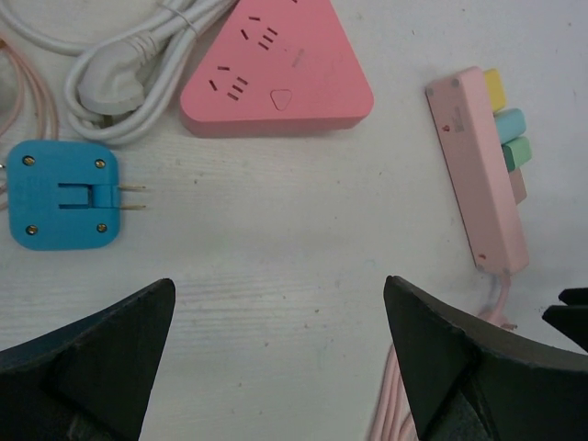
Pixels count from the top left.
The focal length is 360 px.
If this photo were rotated 90 degrees clockwise, would the blue adapter end up below or above the pink triangular socket block at 276,73? Return JSON.
Answer:
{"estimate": "above"}
Which sideways nudge to the pink triangular socket block at 276,73 is the risky one with the blue adapter nearby, left or right from the camera's view? Return JSON.
Answer:
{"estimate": "left"}
